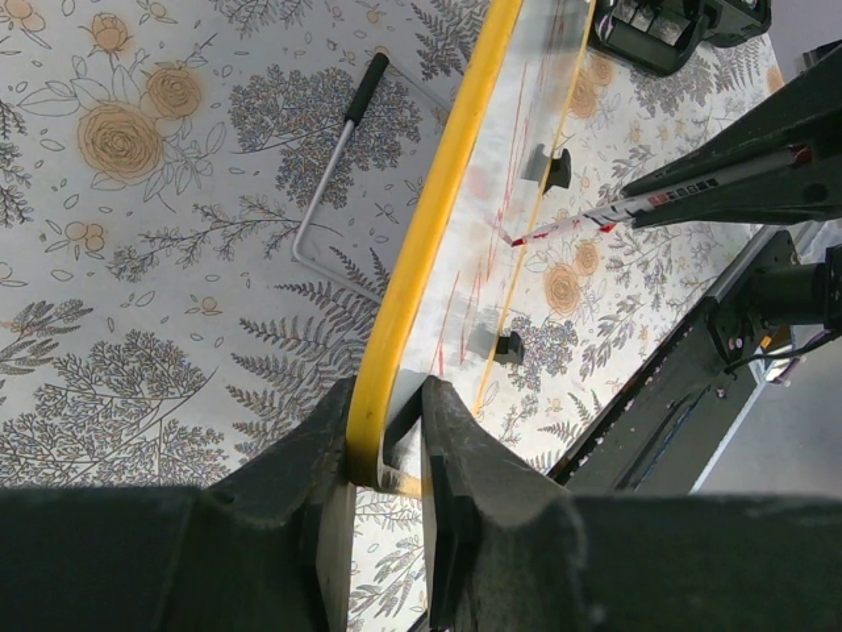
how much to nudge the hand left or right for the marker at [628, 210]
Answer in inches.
The left-right offset of the marker at [628, 210] with respect to the end effector is 4.2 in right.
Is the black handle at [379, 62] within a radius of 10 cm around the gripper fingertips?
Nope
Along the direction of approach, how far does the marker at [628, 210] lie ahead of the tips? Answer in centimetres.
Counting only the direction the gripper points, the marker at [628, 210] is ahead of the jaw tips by 13.0 cm.
